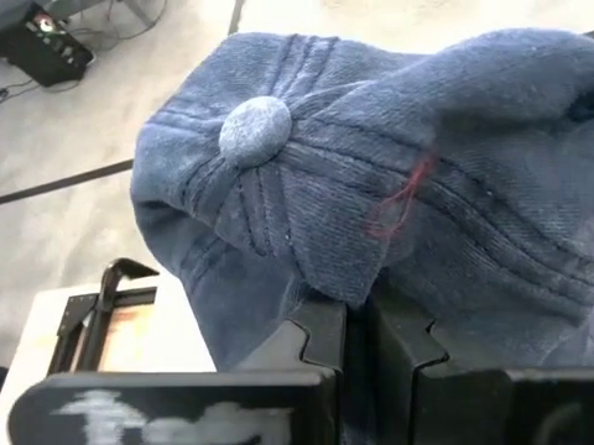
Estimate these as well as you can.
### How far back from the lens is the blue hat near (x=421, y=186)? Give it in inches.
3.6 in from the camera.

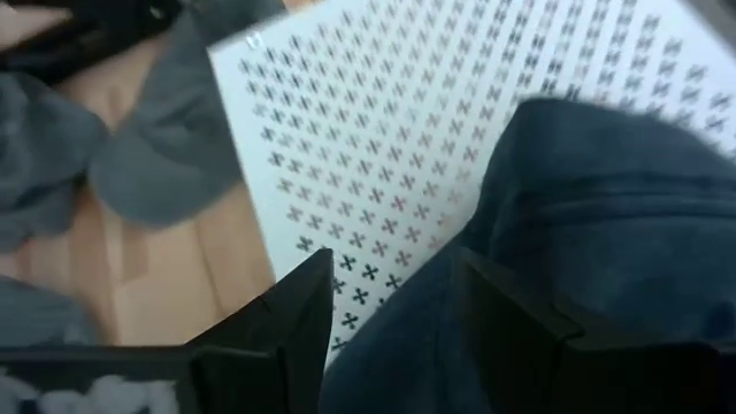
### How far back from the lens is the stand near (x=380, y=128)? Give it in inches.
7.7 in from the camera.

